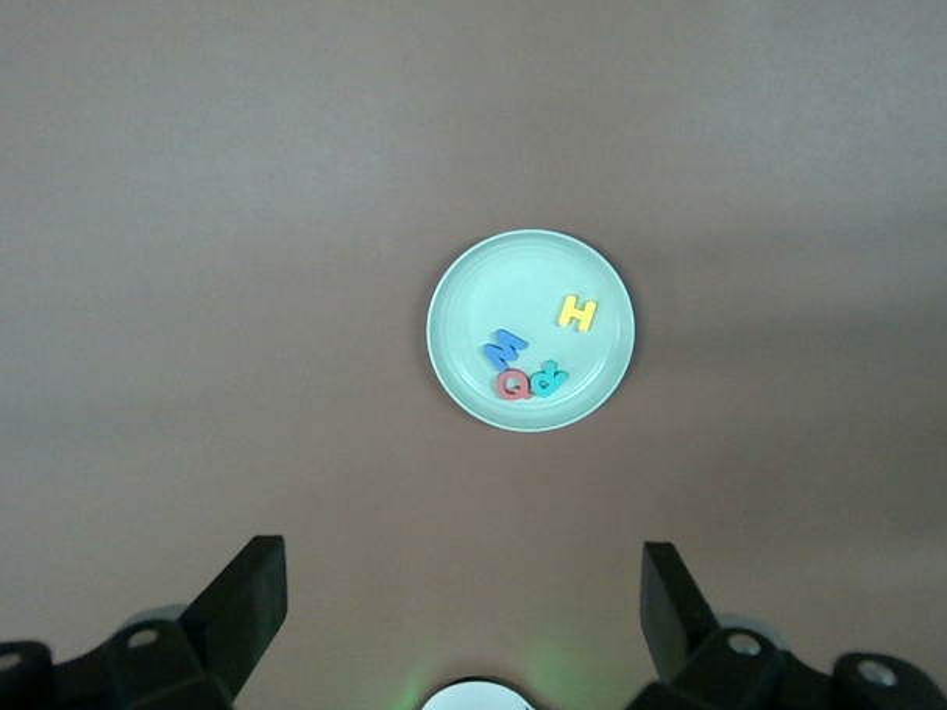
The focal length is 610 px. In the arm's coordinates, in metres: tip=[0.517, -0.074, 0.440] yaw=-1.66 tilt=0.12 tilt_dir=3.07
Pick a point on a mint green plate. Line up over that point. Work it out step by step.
Mint green plate: pixel (510, 281)
Going straight down, the gripper lands at: (492, 311)
Gap right in the image ≈ 0.018 m
Gap up in the image ≈ 0.030 m
Image right, in the arm's axes = (cos(yaw), sin(yaw)) = (cos(-1.66), sin(-1.66)) = (-0.089, -0.996)
Image up, in the arm's axes = (-sin(yaw), cos(yaw)) = (0.996, -0.089)
Move = gap right · image right + gap up · image up = 0.018 · (-0.089, -0.996) + 0.030 · (0.996, -0.089) = (0.028, -0.021) m
New position = tip + move = (0.517, -0.074) + (0.028, -0.021) = (0.545, -0.095) m
Distance to move = √(0.028² + (-0.021)²) = 0.035 m
Lined up before the move (within 0.02 m)? 0.035 ≥ 0.02, so no
